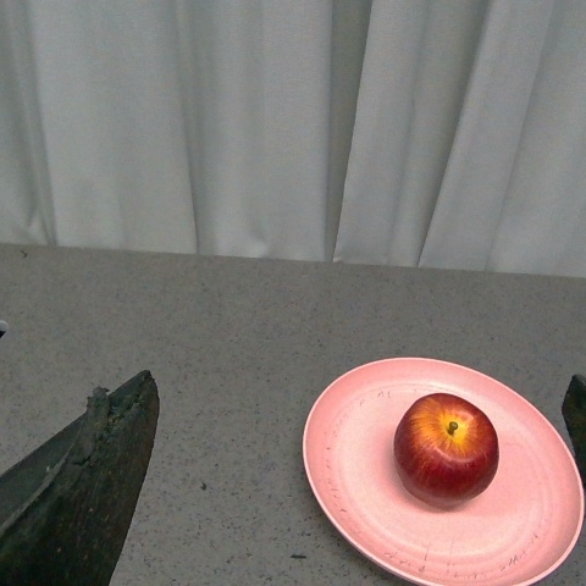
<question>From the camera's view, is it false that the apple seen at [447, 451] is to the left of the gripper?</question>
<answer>yes</answer>
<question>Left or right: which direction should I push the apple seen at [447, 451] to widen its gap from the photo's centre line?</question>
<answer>right</answer>
